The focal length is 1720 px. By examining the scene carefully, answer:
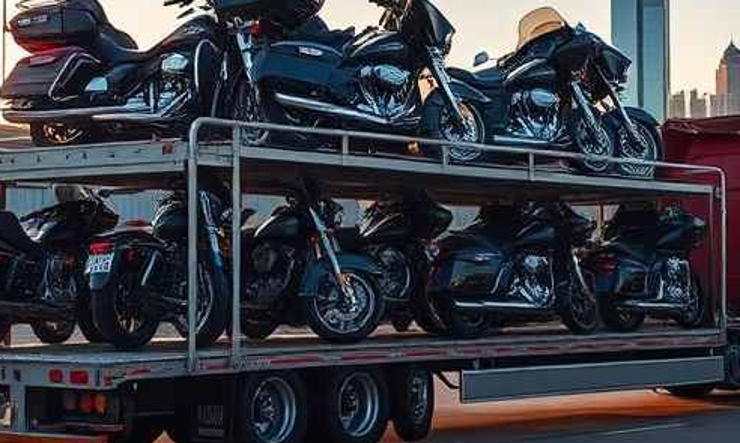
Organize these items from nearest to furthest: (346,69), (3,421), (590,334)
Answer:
1. (3,421)
2. (346,69)
3. (590,334)

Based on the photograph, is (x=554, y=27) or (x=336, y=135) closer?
(x=336, y=135)

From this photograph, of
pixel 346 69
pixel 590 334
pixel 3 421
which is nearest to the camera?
pixel 3 421

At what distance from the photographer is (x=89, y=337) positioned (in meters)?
14.7

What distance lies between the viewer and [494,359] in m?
15.7

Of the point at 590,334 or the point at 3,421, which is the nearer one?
the point at 3,421

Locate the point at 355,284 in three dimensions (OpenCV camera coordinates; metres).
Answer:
(-0.12, 0.54, 14.64)

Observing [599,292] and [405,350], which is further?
[599,292]

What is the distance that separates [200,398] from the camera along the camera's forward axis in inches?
526

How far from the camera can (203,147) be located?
501 inches

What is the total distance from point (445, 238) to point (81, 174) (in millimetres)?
4164

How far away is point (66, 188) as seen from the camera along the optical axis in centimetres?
1483

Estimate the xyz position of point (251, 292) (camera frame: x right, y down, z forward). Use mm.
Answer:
(-1005, 602, 14645)

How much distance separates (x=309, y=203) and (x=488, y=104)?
274 centimetres

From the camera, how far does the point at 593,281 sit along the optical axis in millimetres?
18184

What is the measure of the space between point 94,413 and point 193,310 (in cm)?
102

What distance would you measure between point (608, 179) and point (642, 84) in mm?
14783

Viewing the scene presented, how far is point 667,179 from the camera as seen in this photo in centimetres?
1981

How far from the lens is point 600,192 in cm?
1805

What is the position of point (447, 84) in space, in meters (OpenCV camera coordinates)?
(0.72, -1.26, 15.85)

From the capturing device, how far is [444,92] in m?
15.7

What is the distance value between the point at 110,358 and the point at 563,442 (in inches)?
200

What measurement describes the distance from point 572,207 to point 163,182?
6.27 meters
